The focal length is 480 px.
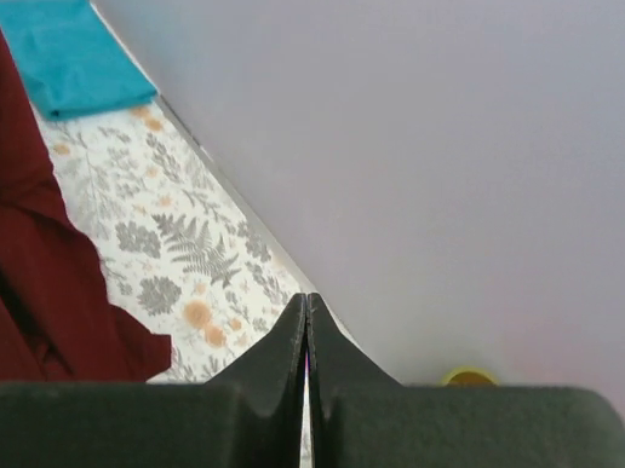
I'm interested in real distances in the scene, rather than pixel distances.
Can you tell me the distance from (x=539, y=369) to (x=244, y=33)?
2.066 feet

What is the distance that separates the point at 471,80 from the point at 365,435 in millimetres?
569

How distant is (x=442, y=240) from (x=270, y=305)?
0.925ft

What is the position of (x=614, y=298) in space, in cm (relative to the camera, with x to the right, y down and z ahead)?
(33.9, 7.2, 52.9)

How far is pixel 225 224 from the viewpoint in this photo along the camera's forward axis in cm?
78.2

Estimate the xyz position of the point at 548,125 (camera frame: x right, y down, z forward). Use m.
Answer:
(0.252, -0.116, 0.508)

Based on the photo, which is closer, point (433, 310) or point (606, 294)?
point (606, 294)

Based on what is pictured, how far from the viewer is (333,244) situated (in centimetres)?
75.6

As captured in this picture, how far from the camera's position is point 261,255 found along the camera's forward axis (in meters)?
0.785

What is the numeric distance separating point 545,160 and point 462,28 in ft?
0.564

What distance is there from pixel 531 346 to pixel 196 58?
0.671 meters

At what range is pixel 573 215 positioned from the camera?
524 mm

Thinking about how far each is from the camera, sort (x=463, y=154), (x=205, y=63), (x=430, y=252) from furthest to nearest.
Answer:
(x=205, y=63)
(x=430, y=252)
(x=463, y=154)

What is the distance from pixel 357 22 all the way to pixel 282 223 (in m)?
0.342

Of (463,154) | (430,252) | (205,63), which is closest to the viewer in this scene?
(463,154)

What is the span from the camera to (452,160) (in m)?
0.587

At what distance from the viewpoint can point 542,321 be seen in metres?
0.591

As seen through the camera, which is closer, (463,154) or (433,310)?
(463,154)

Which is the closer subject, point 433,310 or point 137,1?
point 433,310

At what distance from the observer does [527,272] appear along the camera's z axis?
580 mm

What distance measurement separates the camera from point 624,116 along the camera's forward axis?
464mm

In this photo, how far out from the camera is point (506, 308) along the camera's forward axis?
61.5cm

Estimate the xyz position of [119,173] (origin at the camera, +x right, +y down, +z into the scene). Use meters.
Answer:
(-0.298, -0.093, 0.732)
